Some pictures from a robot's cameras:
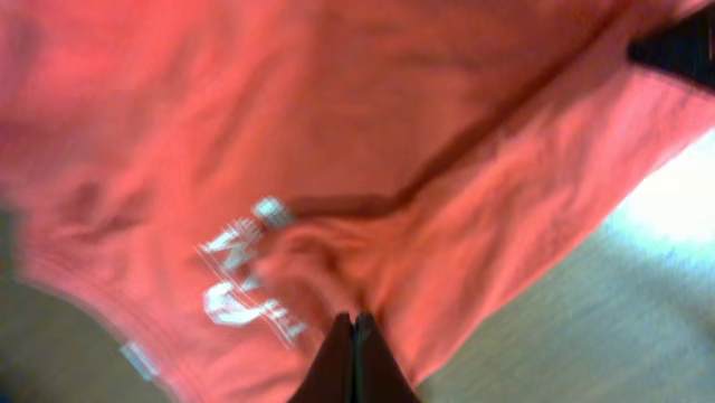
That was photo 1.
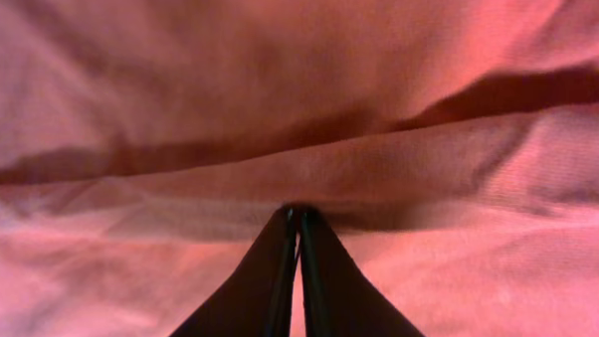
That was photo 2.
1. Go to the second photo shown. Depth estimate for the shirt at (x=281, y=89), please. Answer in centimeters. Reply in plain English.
Close to 10.1 centimetres.
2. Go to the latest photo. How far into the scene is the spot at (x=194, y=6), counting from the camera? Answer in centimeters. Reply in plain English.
The spot at (x=194, y=6) sits about 9.8 centimetres away.
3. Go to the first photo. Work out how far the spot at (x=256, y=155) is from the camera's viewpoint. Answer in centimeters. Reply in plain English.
It's roughly 26.3 centimetres from the lens.
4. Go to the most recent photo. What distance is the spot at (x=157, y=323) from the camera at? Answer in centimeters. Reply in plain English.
It's about 14.1 centimetres away.
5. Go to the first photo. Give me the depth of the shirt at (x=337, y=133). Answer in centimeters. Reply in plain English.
It's 26.0 centimetres away.
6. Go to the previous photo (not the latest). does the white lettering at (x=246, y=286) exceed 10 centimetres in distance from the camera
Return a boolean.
true
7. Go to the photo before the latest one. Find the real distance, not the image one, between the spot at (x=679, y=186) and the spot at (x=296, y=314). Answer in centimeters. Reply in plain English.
Close to 29.9 centimetres.
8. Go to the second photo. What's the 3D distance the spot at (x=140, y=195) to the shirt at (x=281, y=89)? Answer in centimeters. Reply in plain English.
roughly 6.5 centimetres
